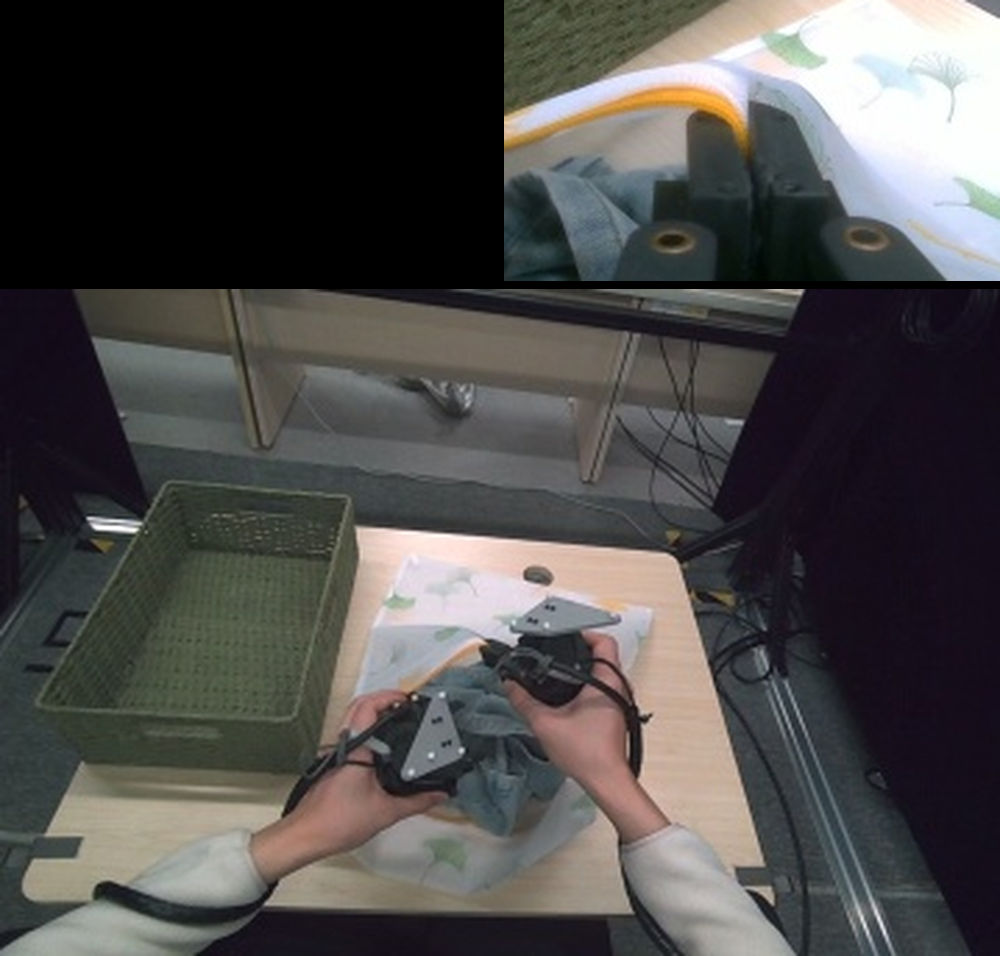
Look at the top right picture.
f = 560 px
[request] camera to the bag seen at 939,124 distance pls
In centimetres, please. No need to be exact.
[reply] 39 centimetres
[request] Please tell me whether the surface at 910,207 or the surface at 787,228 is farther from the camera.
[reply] the surface at 910,207
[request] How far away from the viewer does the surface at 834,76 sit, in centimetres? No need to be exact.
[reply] 41 centimetres
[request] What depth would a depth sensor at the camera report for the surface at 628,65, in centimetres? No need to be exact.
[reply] 39 centimetres
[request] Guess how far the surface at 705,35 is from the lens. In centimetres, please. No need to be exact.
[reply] 42 centimetres
